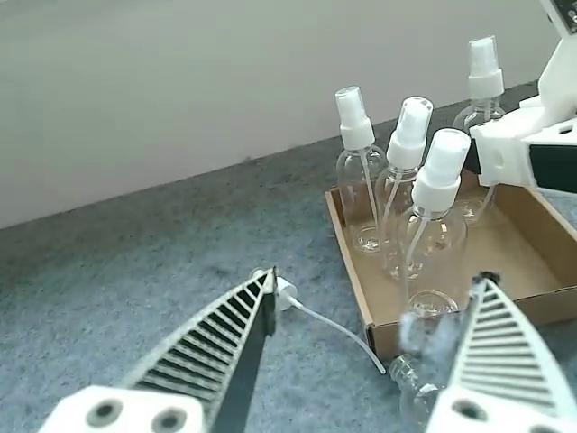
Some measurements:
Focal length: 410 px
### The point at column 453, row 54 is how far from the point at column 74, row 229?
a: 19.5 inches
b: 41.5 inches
a

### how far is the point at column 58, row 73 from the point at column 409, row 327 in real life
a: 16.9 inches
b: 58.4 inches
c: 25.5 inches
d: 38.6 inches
a

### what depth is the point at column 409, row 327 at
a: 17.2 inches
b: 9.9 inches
b

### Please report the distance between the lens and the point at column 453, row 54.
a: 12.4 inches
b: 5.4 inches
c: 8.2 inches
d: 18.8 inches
d

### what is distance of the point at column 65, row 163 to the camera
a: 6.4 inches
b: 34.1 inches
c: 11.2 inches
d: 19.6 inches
d

